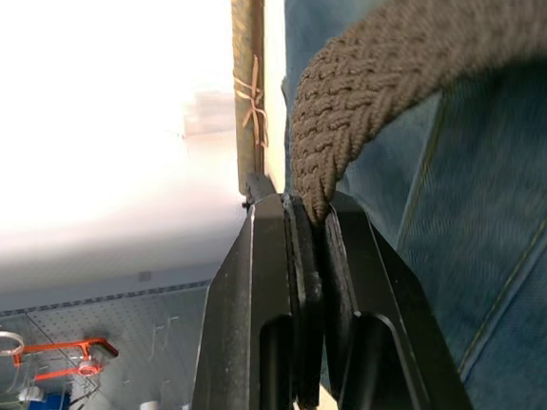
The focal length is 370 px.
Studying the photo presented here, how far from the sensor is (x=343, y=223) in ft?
0.232

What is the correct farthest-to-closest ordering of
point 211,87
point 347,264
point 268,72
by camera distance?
point 211,87 → point 268,72 → point 347,264

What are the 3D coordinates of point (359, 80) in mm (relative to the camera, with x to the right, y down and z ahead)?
(17, -25, 73)

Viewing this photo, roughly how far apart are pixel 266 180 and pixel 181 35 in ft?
0.856

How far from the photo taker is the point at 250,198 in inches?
24.60

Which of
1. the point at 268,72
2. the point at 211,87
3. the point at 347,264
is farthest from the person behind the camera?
the point at 211,87

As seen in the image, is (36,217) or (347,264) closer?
(347,264)

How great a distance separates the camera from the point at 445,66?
0.064 meters

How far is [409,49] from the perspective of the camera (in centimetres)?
6.7

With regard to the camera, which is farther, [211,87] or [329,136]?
[211,87]

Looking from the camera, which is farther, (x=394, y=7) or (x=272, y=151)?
(x=272, y=151)

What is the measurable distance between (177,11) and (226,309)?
590mm

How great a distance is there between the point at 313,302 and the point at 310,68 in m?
0.051

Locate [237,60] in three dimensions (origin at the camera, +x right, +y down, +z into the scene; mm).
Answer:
(-52, -207, 529)

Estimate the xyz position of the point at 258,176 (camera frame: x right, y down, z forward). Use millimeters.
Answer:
(-26, -49, 632)

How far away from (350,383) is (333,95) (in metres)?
0.055

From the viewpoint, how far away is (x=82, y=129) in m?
0.655

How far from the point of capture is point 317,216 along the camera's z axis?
7.7 centimetres

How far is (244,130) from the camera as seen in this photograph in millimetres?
596

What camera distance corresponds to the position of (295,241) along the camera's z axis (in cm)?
7.1

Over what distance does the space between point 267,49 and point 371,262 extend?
44.8 centimetres

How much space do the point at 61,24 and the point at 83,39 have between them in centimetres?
3.2

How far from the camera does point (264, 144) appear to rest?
57.9cm
